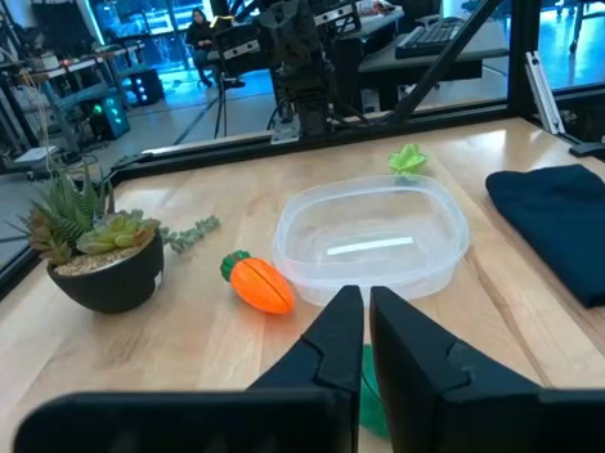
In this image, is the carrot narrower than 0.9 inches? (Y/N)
N
